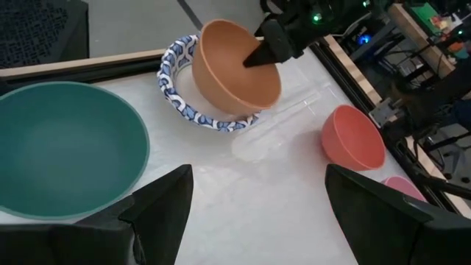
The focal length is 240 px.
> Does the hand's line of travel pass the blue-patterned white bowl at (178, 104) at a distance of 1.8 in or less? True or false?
false
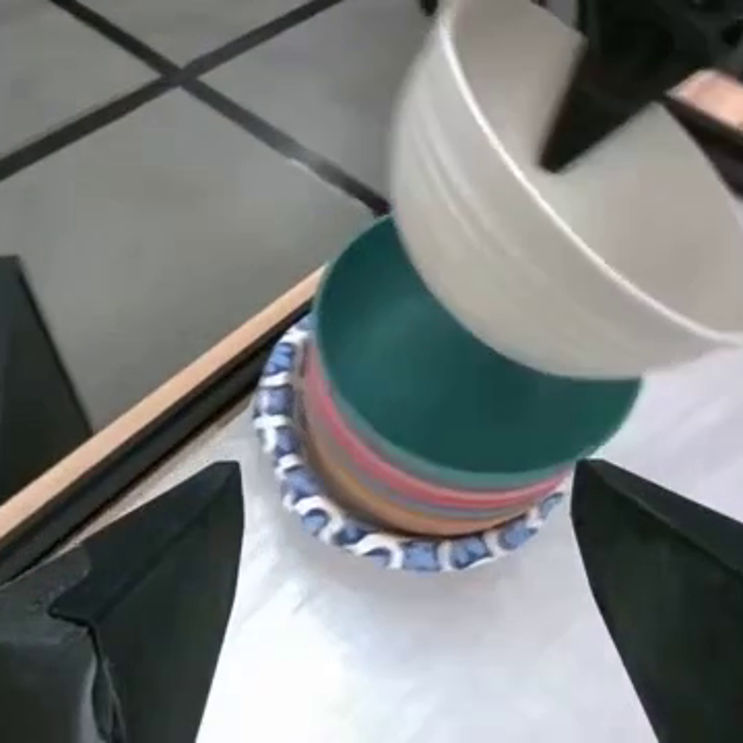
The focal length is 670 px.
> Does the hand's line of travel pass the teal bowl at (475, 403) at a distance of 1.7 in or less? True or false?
false
